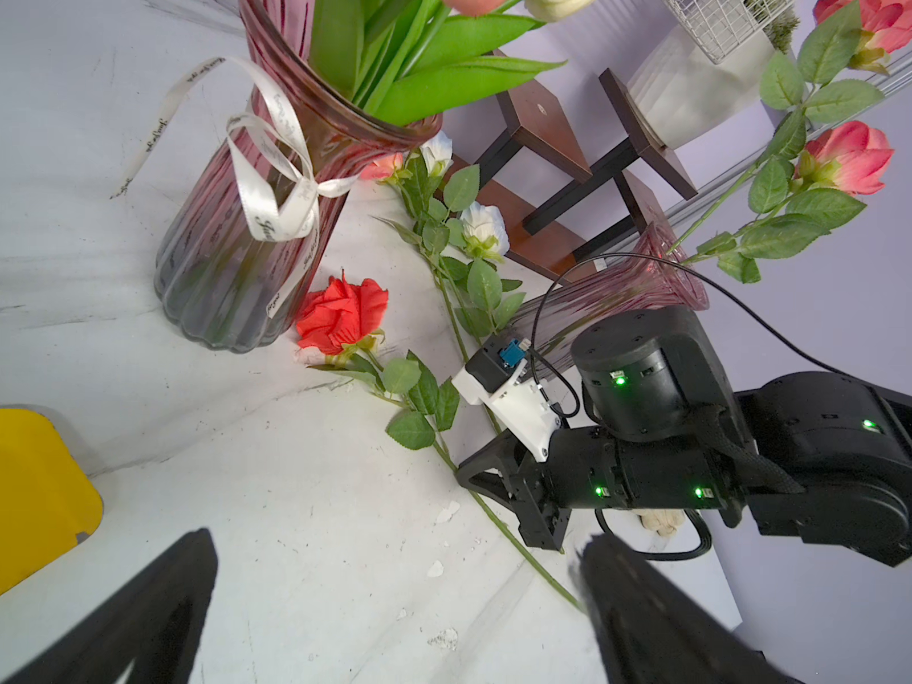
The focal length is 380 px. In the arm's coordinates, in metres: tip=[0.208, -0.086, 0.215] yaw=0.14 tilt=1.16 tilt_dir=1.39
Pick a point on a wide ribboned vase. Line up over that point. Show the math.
Wide ribboned vase: at (221, 274)
Spot straight below the gripper: (208, 588)
Gap right in the image ≈ -0.051 m, after correcting for the viewing angle (in raw pixels, the point is right of the landing spot)
Gap up in the image ≈ 0.148 m
Image right, in the arm's axes = (cos(yaw), sin(yaw)) = (cos(0.14), sin(0.14)) = (0.990, 0.140)
Image up, in the arm's axes = (-sin(yaw), cos(yaw)) = (-0.140, 0.990)
Move = gap right · image right + gap up · image up = -0.051 · (0.990, 0.140) + 0.148 · (-0.140, 0.990) = (-0.071, 0.139) m
Target = tip + move = (0.208, -0.086) + (-0.071, 0.139) = (0.137, 0.053) m
Length of the move = √((-0.071)² + 0.139²) = 0.156 m
Lined up already (within 0.02 m)? 0.156 ≥ 0.02, so no
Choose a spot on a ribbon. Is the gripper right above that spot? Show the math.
Ribbon: at (297, 222)
Spot straight below the gripper: (208, 588)
Gap right in the image ≈ -0.037 m, after correcting for the viewing angle (in raw pixels, the point is right of the landing spot)
Gap up in the image ≈ 0.109 m
Image right, in the arm's axes = (cos(yaw), sin(yaw)) = (cos(0.14), sin(0.14)) = (0.990, 0.140)
Image up, in the arm's axes = (-sin(yaw), cos(yaw)) = (-0.140, 0.990)
Move = gap right · image right + gap up · image up = -0.037 · (0.990, 0.140) + 0.109 · (-0.140, 0.990) = (-0.052, 0.103) m
Target = tip + move = (0.208, -0.086) + (-0.052, 0.103) = (0.156, 0.017) m
Length of the move = √((-0.052)² + 0.103²) = 0.115 m
Lined up (within 0.02 m)? 0.115 ≥ 0.02, so no
